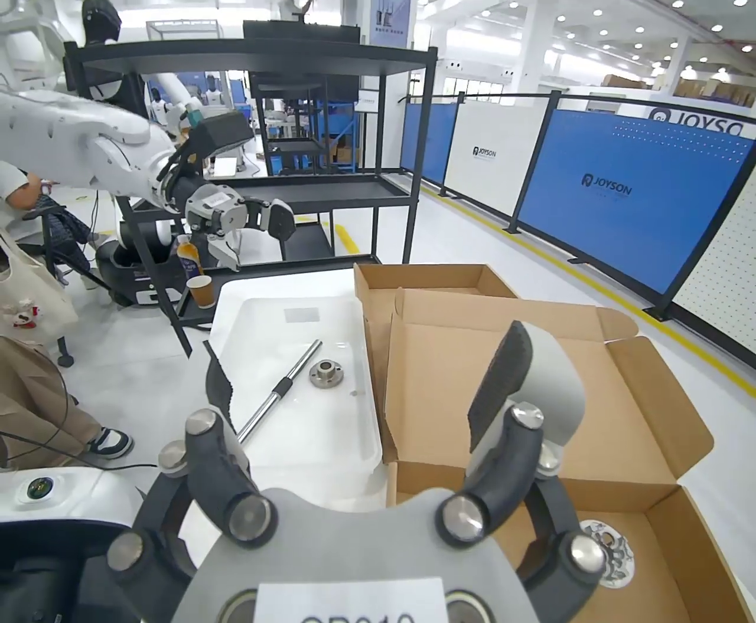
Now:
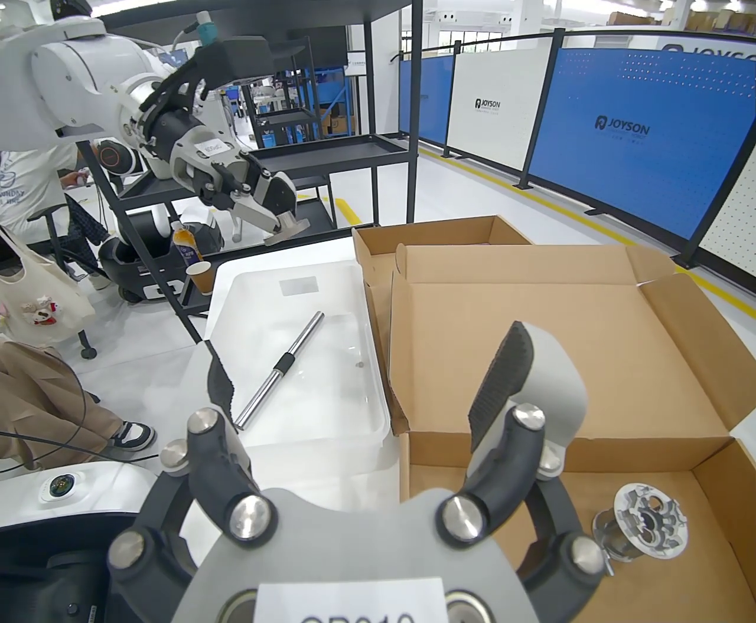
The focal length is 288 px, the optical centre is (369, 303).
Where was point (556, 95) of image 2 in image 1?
[548, 151]
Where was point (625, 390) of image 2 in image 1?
[586, 437]
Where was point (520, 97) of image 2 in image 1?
[515, 149]
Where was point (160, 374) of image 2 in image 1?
[141, 383]
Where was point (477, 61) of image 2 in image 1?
[478, 112]
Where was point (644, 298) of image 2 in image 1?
[610, 355]
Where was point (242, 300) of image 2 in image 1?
[247, 323]
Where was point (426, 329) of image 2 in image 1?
[417, 367]
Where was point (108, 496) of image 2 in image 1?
[86, 503]
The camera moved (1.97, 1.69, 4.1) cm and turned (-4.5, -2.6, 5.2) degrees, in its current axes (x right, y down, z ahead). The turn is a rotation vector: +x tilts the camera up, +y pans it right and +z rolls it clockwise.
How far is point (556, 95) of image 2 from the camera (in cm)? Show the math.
Same point in image 1: (548, 151)
Lens distortion: too large to triangulate
Depth ≈ 172.8 cm
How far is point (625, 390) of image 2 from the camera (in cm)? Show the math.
Same point in image 1: (586, 437)
Lens distortion: too large to triangulate
Depth ≈ 26.2 cm
